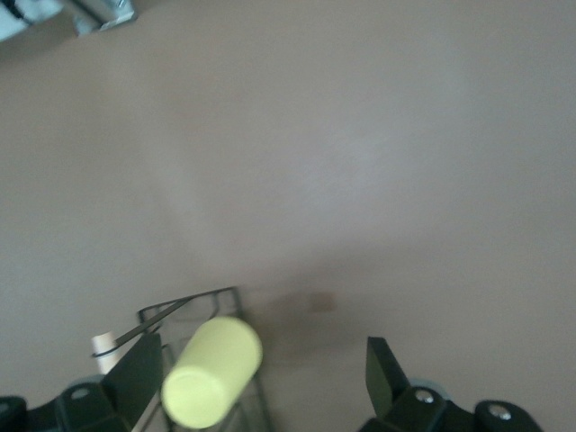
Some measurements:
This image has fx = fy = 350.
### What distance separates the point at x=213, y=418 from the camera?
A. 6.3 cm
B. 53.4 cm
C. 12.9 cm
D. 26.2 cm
D.

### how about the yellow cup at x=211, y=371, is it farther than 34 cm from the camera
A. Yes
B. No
B.

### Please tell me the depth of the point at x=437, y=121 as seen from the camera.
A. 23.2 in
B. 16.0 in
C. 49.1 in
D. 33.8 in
B.

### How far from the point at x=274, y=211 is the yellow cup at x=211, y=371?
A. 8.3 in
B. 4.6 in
A.

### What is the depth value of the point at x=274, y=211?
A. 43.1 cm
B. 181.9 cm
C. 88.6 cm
A.

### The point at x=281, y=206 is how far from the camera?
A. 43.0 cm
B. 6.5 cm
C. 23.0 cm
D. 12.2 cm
A.

